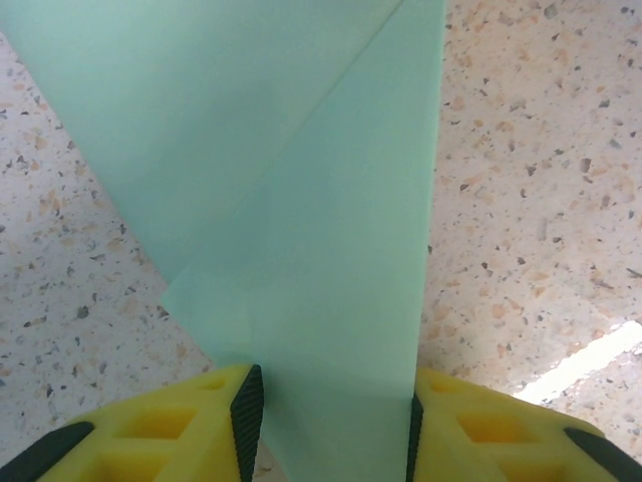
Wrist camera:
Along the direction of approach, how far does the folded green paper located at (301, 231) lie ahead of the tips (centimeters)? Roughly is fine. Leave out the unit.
2
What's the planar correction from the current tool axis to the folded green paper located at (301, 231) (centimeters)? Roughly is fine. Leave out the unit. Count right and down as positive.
-1, -3
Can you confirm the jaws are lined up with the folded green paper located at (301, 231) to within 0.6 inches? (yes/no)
no
